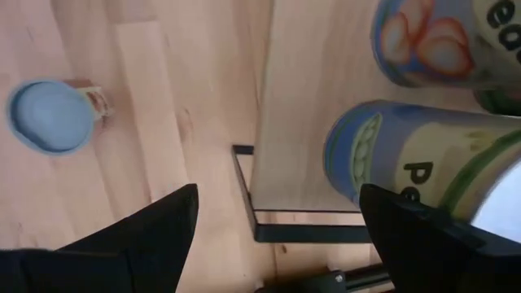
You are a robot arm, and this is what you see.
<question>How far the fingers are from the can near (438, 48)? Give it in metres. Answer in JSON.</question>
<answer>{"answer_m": 0.093}</answer>
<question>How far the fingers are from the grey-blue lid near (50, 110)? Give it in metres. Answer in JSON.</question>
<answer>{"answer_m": 0.217}</answer>
